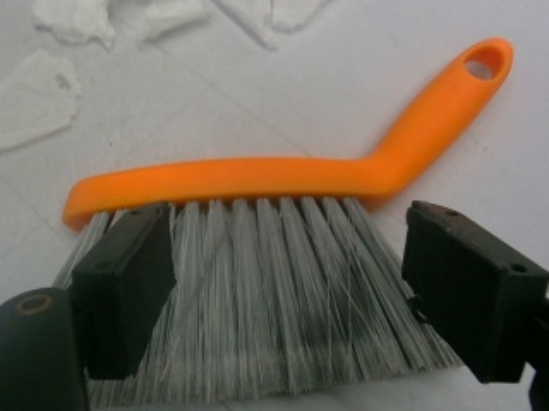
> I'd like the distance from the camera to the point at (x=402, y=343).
10.0 centimeters
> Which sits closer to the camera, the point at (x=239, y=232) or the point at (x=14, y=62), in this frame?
The point at (x=239, y=232)
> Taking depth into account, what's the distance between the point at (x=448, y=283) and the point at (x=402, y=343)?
2.8 centimeters
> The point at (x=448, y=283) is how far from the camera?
8.1 centimeters
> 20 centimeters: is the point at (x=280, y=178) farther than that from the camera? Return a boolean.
False
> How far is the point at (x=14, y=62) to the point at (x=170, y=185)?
11.7 centimeters
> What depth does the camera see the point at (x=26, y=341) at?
5.4 centimeters
